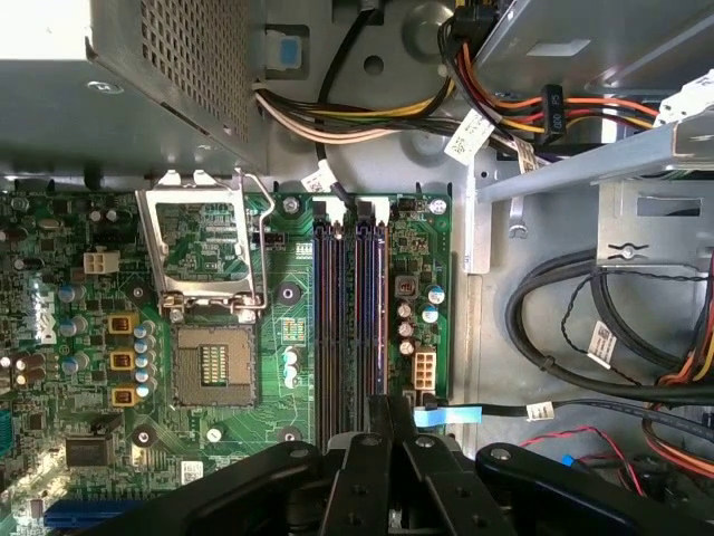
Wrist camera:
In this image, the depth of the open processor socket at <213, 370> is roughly 0.22 meters.
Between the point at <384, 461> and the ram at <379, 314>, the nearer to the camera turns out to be the point at <384, 461>.
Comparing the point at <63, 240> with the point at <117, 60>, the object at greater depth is the point at <63, 240>.
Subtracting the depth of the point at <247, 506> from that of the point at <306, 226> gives 0.13 meters.
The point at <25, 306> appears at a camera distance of 0.22 meters.
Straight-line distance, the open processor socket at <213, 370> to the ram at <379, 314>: 0.09 meters.
